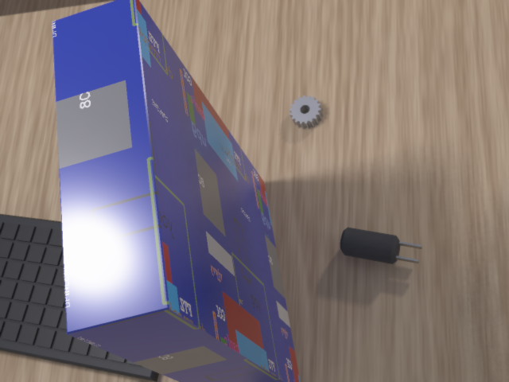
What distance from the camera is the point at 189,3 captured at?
810mm

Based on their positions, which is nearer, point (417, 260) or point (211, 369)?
point (211, 369)

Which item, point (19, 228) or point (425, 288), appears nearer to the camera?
point (425, 288)

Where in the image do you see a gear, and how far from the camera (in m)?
(308, 117), 0.700 m

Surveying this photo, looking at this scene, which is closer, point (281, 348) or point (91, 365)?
point (281, 348)

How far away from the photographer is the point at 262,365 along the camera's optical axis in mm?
510

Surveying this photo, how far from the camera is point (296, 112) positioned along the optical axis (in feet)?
2.317

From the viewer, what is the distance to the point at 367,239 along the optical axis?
0.623 meters

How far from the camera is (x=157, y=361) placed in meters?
0.450

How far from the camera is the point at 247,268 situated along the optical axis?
54.4 centimetres

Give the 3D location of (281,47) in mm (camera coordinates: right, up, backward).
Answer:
(27, 144, -754)

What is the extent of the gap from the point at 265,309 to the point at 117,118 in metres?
0.214

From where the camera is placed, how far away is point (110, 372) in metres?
0.661

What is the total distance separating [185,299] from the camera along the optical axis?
390 mm

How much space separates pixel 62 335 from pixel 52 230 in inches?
4.23

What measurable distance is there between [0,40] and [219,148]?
0.433 metres

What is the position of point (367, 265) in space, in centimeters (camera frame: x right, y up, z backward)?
(9.6, -6.4, -64.3)

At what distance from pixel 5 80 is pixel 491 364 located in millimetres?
590
